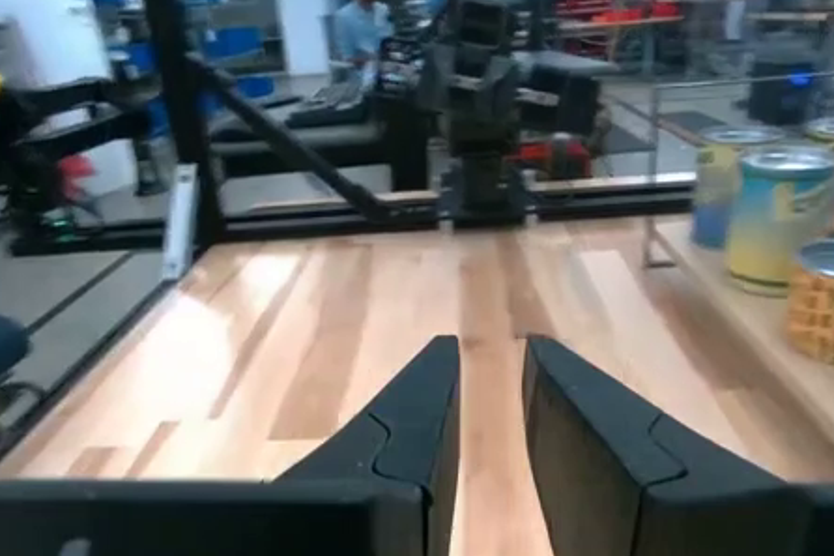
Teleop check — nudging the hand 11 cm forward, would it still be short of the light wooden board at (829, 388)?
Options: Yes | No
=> Yes
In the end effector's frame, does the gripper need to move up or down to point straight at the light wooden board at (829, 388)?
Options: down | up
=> down
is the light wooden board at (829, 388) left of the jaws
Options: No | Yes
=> No
